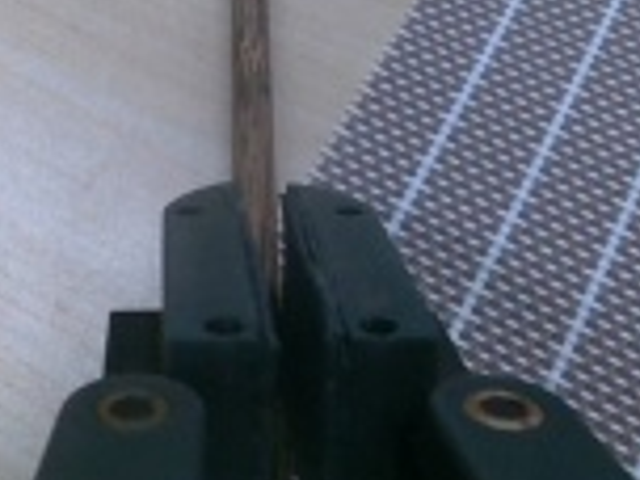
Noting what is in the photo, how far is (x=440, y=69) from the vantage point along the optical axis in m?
0.132

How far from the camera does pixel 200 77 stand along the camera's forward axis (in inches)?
5.01

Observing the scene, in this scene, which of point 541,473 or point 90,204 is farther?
point 90,204

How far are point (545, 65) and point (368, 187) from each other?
0.033 meters

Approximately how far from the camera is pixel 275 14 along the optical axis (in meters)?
0.133

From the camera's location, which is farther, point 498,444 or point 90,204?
point 90,204

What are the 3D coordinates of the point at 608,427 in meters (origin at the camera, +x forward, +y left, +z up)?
(0.115, -0.033, -0.022)

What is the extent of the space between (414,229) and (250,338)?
0.166ft

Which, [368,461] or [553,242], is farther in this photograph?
[553,242]

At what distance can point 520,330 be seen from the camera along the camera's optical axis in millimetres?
119

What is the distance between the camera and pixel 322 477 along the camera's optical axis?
0.080 m

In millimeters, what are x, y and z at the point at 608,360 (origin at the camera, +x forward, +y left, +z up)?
(119, -34, -14)

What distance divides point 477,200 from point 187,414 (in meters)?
0.067

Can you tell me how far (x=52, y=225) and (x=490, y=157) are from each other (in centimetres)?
5.9

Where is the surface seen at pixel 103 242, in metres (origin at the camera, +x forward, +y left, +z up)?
(0.116, 0.028, 0.000)

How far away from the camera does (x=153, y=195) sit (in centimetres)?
12.0

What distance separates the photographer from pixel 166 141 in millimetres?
123

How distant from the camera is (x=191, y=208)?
9.8 centimetres

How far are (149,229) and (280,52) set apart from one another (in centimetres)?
3.3

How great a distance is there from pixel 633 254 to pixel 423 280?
2.8cm

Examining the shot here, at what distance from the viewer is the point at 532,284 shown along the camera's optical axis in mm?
121
